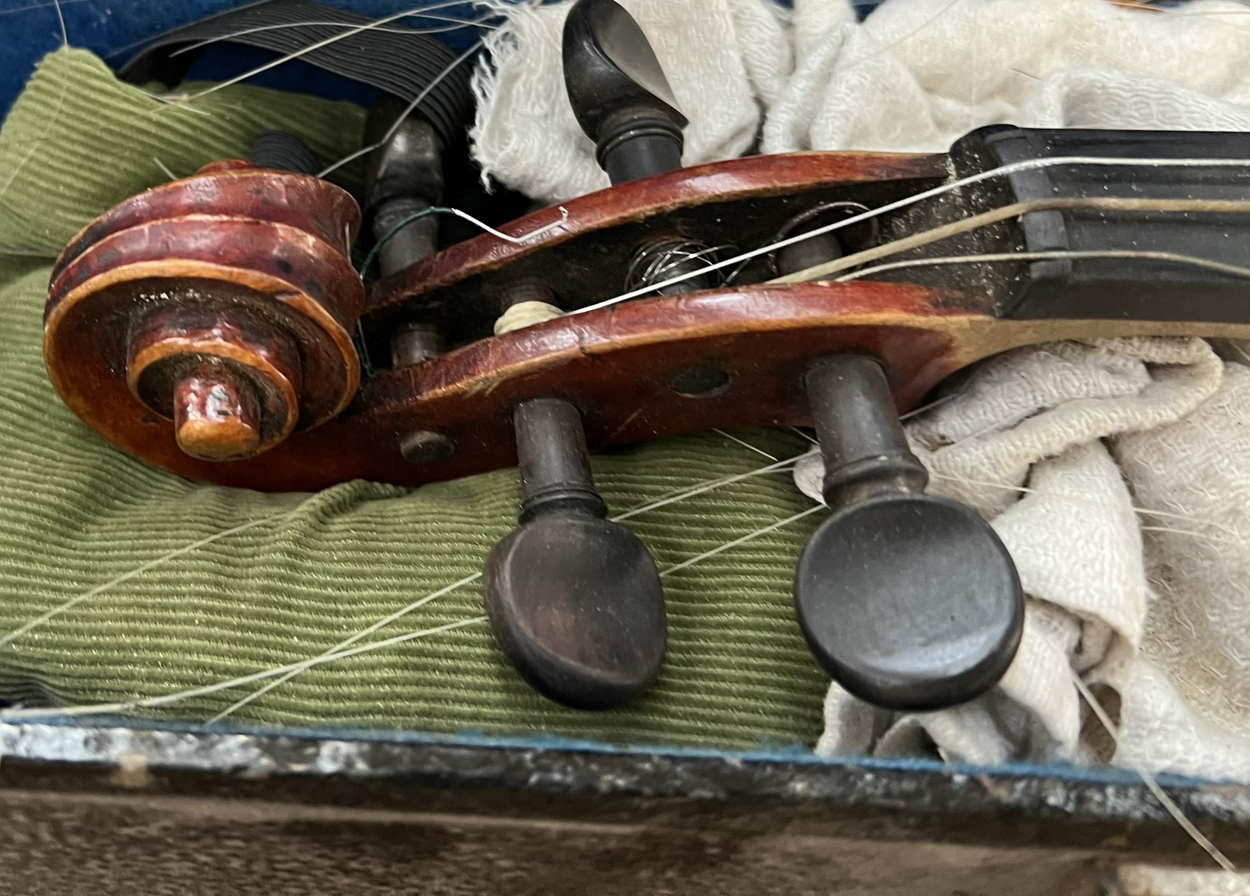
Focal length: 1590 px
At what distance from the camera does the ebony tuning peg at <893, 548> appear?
17.4 cm.
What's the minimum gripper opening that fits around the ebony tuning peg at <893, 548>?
2.1 cm.
